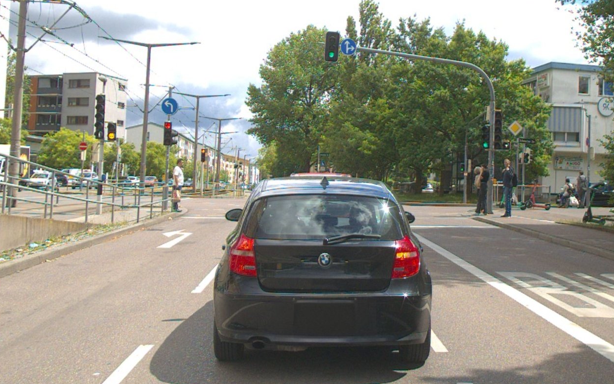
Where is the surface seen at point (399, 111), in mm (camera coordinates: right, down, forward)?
(7538, -6230, 64160)

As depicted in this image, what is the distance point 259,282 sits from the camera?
5.72 metres

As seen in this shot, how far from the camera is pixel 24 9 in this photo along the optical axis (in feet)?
92.9

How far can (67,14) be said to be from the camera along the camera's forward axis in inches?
1123

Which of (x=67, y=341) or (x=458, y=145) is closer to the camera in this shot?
(x=67, y=341)

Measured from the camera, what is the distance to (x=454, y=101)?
56.0 metres

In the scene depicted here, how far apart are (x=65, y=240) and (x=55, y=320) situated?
7.33 meters

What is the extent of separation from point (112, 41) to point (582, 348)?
4923 centimetres

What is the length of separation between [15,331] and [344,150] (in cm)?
6257

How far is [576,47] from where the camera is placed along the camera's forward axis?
77.5 feet

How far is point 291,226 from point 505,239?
1315 centimetres

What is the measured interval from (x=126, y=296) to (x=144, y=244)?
22.0 feet

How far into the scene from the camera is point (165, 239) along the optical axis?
1704 cm

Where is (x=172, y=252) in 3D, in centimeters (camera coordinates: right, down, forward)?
(-244, 104, 1451)

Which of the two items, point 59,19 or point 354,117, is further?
point 354,117

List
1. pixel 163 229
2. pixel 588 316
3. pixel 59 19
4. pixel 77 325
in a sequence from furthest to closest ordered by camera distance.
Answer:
pixel 59 19
pixel 163 229
pixel 588 316
pixel 77 325

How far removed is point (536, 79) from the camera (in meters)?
64.2

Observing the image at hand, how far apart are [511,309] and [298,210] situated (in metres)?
3.09

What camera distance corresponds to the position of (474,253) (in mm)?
15062

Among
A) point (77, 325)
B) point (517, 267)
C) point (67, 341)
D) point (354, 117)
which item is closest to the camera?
point (67, 341)

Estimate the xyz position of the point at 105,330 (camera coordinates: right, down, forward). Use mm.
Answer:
(-1870, 1225, 7490)

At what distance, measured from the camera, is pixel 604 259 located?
14377 millimetres

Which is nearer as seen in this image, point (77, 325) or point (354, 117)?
point (77, 325)
